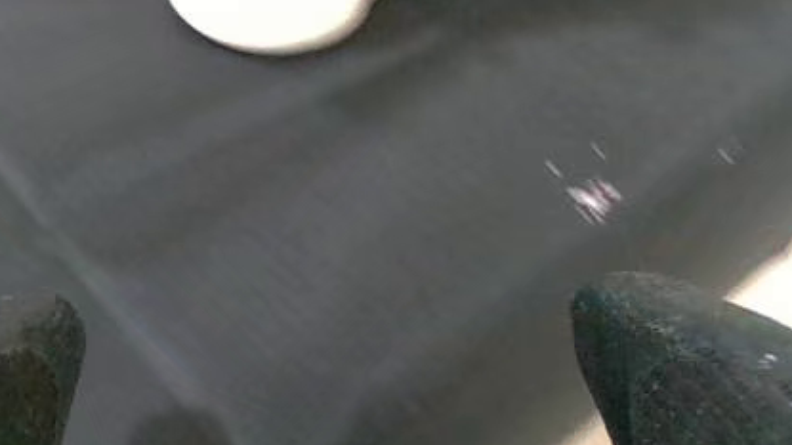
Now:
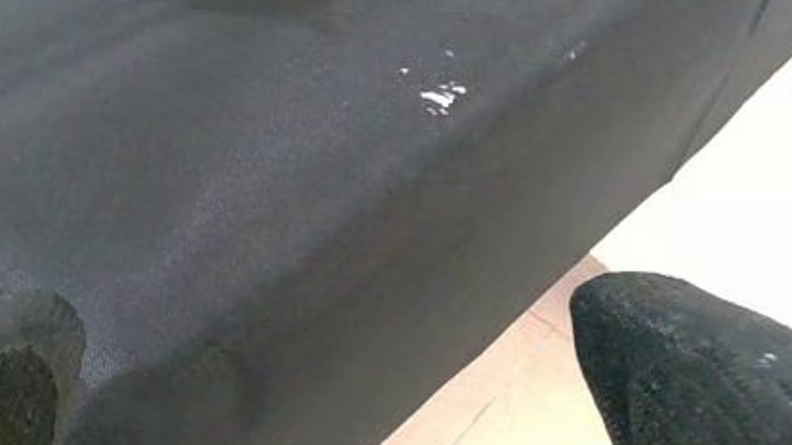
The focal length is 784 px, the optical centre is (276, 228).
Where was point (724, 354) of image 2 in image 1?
on the gripper
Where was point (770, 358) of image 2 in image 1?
on the gripper
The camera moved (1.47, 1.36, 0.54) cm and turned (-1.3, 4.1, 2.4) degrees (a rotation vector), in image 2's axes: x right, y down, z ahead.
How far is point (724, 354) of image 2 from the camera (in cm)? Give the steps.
Match in image 1: it moves with the camera, so can't triangulate
Depth by eye: about 7.3 cm
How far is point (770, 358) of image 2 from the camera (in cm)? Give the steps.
Match in image 1: it moves with the camera, so can't triangulate
Depth by eye: about 7.1 cm
